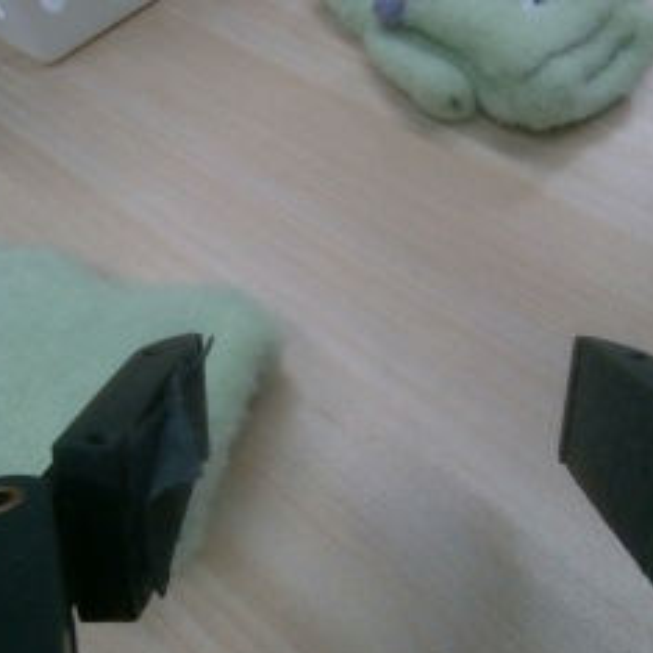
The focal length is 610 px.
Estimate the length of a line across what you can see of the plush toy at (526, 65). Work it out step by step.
Physical size ≈ 8.5 cm
Endpoints: (376, 65), (648, 65)
Apparent size = 648 - 376 = 272 px
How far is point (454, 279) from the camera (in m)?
0.165
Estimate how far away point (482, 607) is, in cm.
12.3
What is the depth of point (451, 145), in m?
0.191
